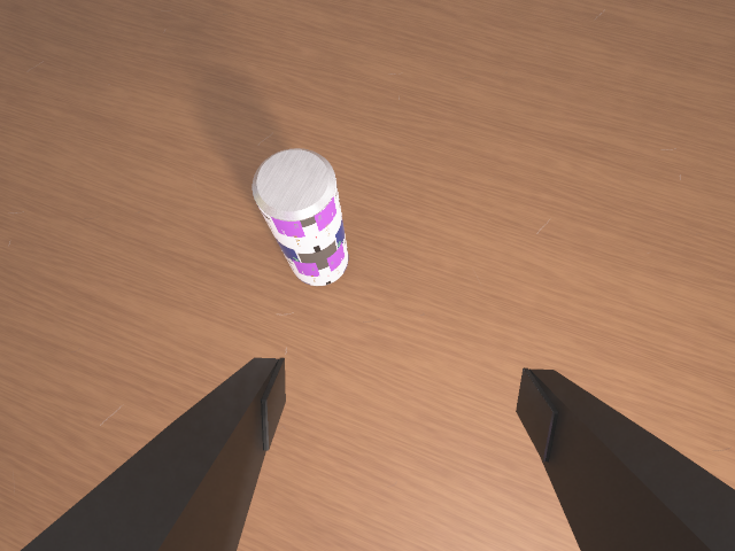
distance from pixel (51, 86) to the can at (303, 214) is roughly 41.5 centimeters
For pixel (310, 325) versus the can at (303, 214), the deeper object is pixel (310, 325).
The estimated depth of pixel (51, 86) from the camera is 46.2 centimeters.
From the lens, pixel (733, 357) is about 34.7 centimeters away.
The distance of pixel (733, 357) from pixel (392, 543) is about 31.8 centimeters.
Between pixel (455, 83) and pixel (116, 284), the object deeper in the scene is pixel (455, 83).
